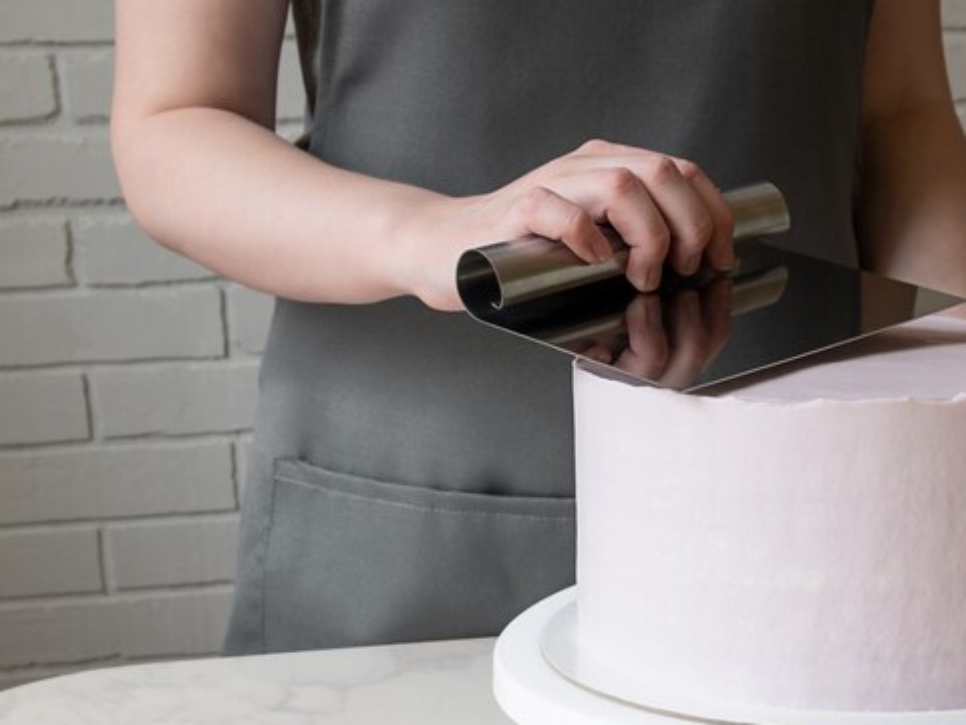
I want to know how far the metal cake scraper is from the camera. Give it in mm. A rough figure will do.
1004 millimeters.
What's the distance between the round cake near (x=860, y=524) and the metal cake scraper near (x=691, y=305) in mm? A rough figure will do.
145 millimeters.
